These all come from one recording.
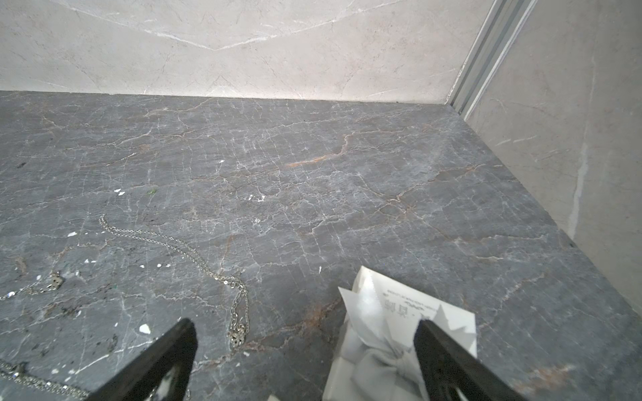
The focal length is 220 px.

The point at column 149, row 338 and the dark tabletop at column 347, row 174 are two hundred thirty millimetres apart.
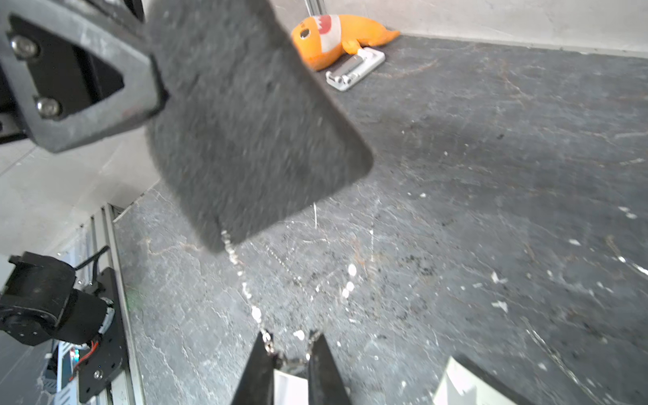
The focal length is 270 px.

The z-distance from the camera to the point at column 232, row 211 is ninety-four millimetres.
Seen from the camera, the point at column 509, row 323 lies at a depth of two hundred sixty-two millimetres.
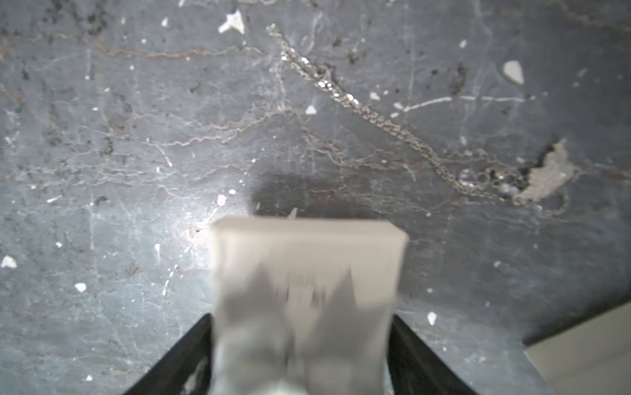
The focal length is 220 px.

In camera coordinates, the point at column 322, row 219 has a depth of one hundred six millimetres.
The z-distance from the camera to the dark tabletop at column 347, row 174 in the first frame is two hundred seventy-four millimetres.
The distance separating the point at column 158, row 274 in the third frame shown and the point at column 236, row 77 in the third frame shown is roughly one hundred ten millimetres.
